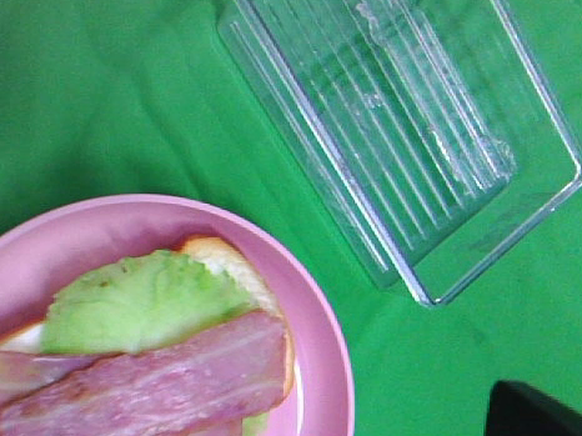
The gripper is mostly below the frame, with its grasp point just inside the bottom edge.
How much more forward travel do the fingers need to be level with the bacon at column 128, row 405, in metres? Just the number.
0.137
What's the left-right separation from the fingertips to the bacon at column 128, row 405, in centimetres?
4.7 left
